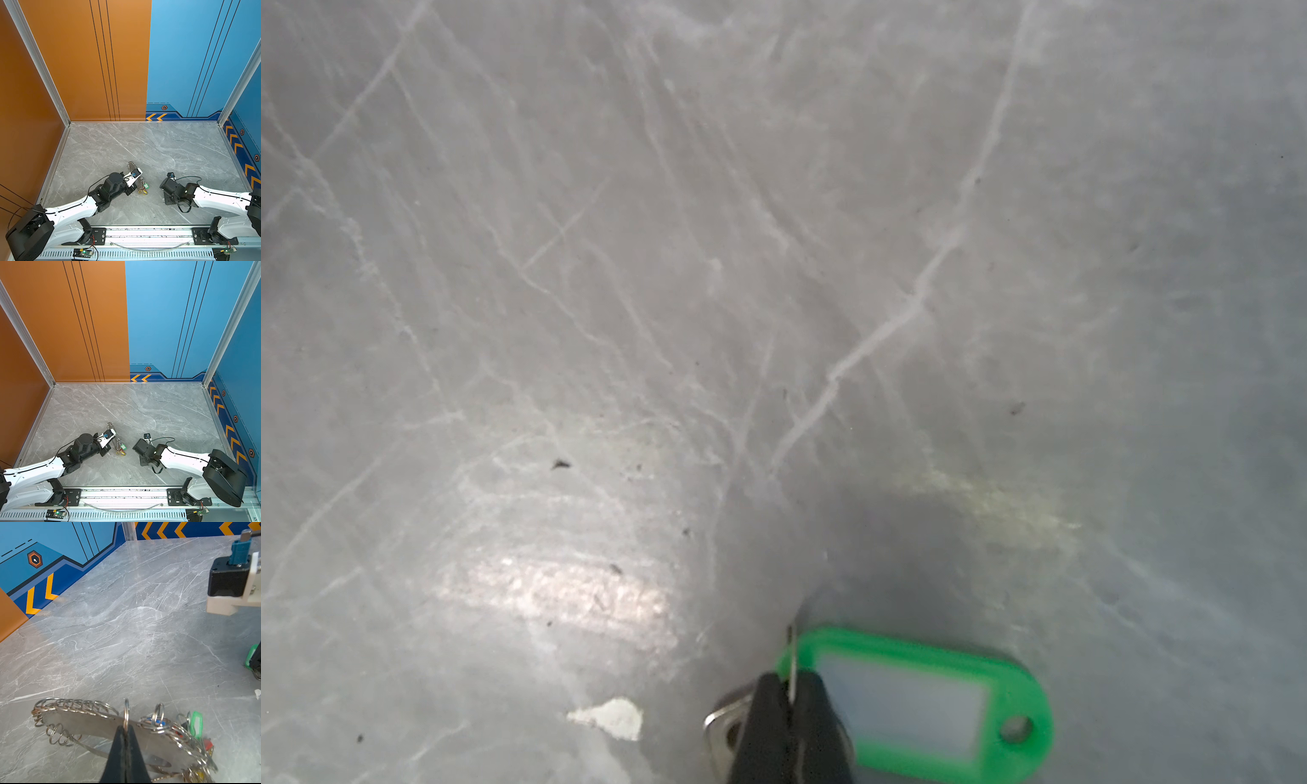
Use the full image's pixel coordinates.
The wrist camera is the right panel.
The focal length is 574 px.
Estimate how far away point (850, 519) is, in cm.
9.9
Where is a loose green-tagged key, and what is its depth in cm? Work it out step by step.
Pixel: (929, 711)
Endpoints: (901, 775), (926, 644)
Apparent size = sqrt((926 - 901)^2 + (775 - 644)^2) = 133 px
Physical size ≈ 2.3 cm
Depth = focal length * physical size / apparent size = 574 * 2.3 / 133 = 9.9 cm
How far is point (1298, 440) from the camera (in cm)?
9.4
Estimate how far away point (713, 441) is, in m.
0.100
